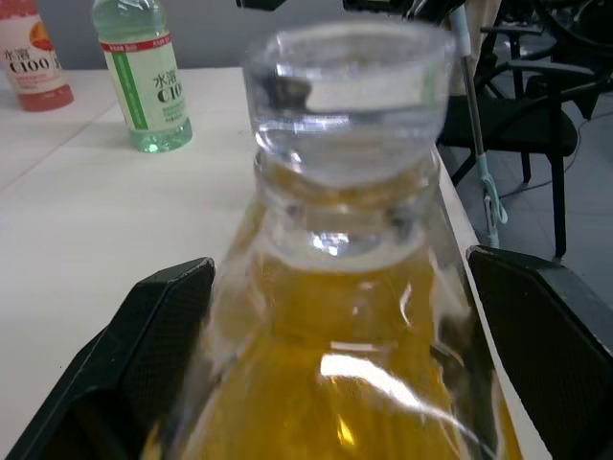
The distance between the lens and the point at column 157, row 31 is 33 cm.
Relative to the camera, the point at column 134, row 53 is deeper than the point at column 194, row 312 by 25 cm.
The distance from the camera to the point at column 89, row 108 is 49 cm.
